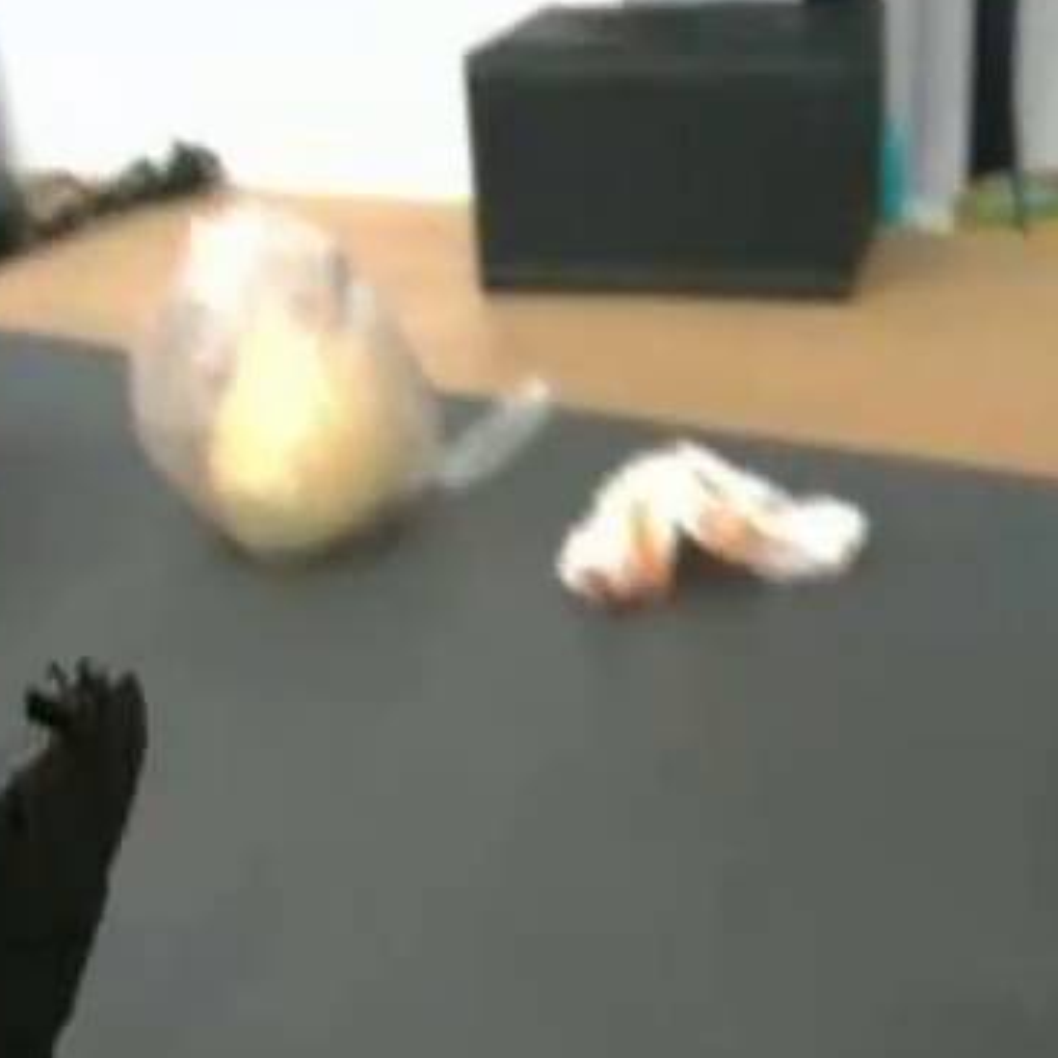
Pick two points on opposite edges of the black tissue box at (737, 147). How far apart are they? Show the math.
True size ≈ 20.6 cm
Endpoints: (472, 147), (880, 147)
Size in pixels = 880 − 472 = 408 px
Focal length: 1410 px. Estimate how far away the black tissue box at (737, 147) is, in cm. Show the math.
Depth = focal length × true size ÷ size in pixels = 1410 × 20.6 ÷ 408 = 71.2 cm
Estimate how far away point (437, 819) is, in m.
0.40
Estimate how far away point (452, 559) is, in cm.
51.7
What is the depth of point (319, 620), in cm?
49.2
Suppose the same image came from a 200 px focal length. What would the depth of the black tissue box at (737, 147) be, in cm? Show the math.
Depth = focal length × true size ÷ size in pixels = 200 × 20.6 ÷ 408 = 10.1 cm
